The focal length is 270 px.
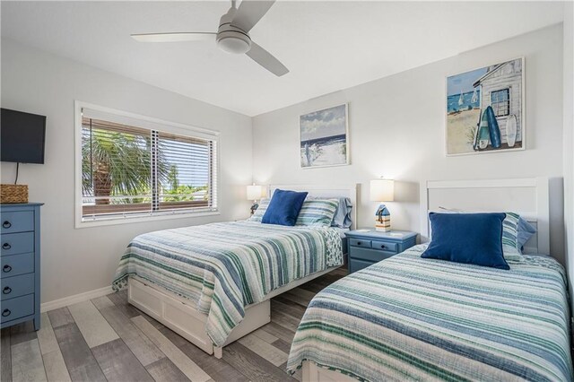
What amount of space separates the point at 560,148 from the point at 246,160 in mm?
3999

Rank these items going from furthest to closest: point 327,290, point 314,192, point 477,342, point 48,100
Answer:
point 314,192, point 48,100, point 327,290, point 477,342

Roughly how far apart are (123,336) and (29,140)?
1961 mm

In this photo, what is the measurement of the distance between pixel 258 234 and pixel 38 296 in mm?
1914

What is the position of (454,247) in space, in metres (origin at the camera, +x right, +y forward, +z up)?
(1.19, 1.89, -0.40)

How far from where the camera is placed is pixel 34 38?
2457 mm

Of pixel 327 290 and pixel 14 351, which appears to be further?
pixel 14 351

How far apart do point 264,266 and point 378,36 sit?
2.29m

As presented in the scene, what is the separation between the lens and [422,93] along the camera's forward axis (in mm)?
3012

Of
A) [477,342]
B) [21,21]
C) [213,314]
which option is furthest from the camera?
[21,21]

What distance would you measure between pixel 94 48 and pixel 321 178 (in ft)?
9.84

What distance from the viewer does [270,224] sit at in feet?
11.0

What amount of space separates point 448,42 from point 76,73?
3.84m

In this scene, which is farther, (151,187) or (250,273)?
(151,187)

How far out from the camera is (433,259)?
1.95m

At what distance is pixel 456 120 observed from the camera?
2.77m

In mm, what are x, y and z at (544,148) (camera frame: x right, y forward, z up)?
(2265, 2338, 374)

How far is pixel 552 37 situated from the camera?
7.55 feet

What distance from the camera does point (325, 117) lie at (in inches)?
152

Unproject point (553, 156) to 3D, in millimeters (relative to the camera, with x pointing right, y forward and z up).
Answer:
(2307, 2301, 299)

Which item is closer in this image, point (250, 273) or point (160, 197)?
point (250, 273)

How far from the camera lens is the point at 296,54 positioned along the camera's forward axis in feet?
9.04

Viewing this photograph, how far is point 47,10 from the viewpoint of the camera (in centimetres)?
211
